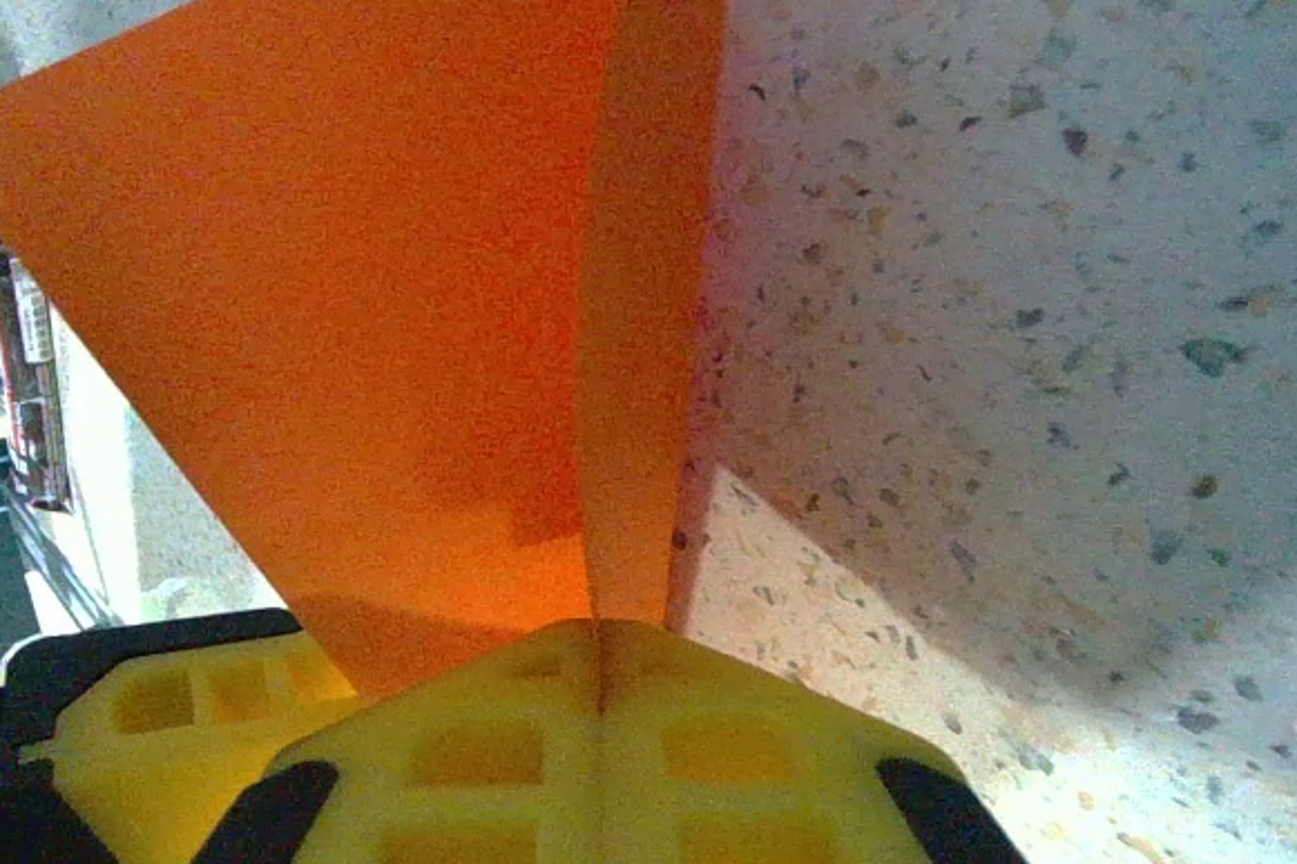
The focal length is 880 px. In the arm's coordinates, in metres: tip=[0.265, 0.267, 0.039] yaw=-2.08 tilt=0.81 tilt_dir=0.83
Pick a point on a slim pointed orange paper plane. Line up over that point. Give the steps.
Slim pointed orange paper plane: pixel (367, 210)
Spot straight below the gripper: (769, 560)
Error right in the image ~ -0.021 m
Error up in the image ~ 0.048 m
Image right, in the arm's axes = (cos(yaw), sin(yaw)) = (cos(-2.08), sin(-2.08)) = (-0.487, -0.873)
Image up, in the arm's axes = (-sin(yaw), cos(yaw)) = (0.873, -0.487)
Move = error right * image right + error up * image up = -0.021 * (-0.487, -0.873) + 0.048 * (0.873, -0.487) = (0.052, -0.005) m
Target = tip + move = (0.265, 0.267) + (0.052, -0.005) = (0.317, 0.262) m
Length of the move = sqrt(0.052**2 + (-0.005)**2) = 0.052 m
Already lined up (within 0.02 m)? 0.052 >= 0.02, so no
